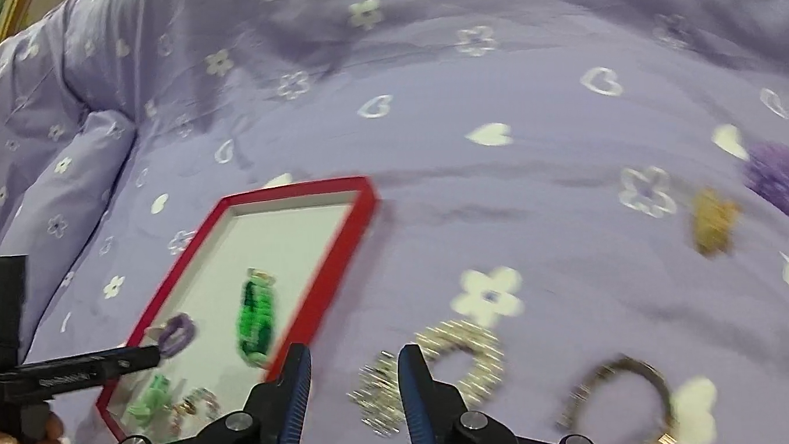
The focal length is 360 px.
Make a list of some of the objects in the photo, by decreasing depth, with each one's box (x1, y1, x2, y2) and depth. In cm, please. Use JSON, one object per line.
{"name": "red and white box", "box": [97, 176, 378, 443], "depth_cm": 32.6}
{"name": "purple pom-pom", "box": [157, 313, 196, 358], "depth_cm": 31.9}
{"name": "green hair clip", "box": [126, 374, 171, 428], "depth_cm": 26.9}
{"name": "beaded bracelet", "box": [237, 269, 274, 367], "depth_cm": 26.8}
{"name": "beaded bracelet", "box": [170, 388, 221, 437], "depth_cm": 25.3}

